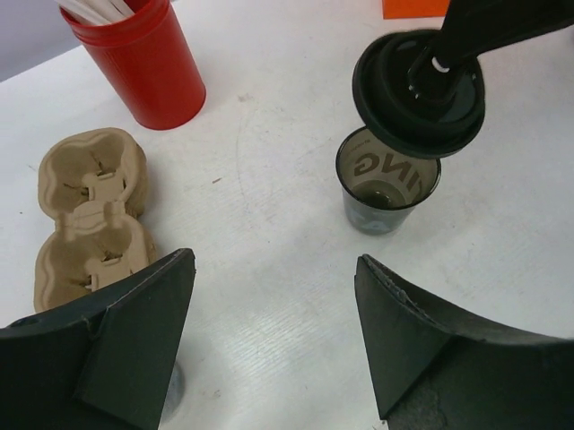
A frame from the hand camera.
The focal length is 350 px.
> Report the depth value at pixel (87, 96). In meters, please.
~0.505 m.
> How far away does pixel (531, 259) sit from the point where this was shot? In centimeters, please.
~34.7 cm.
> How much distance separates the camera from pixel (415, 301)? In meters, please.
~0.091 m.
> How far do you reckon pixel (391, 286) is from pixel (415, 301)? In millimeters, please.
~12 mm.
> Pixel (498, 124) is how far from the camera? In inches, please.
~16.3 in.
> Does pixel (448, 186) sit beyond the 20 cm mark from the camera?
Yes.
